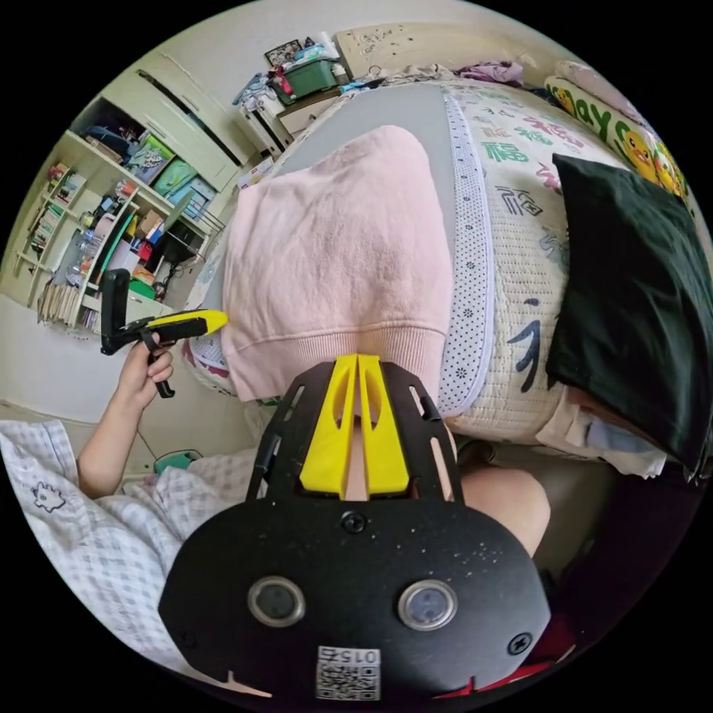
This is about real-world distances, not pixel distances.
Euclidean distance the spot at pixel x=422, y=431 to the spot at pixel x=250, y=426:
42 inches
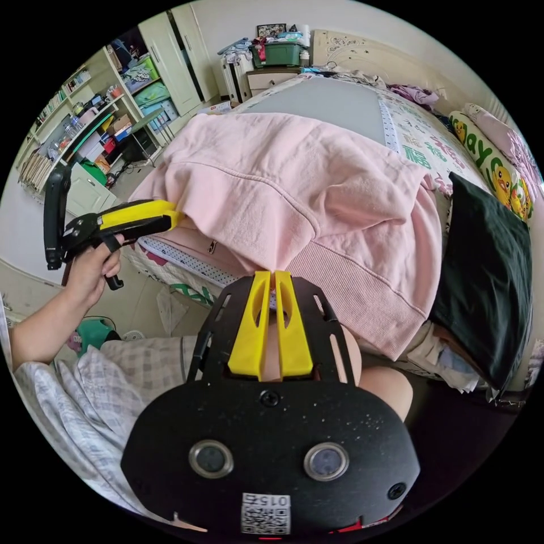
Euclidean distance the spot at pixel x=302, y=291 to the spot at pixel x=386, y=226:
8 inches
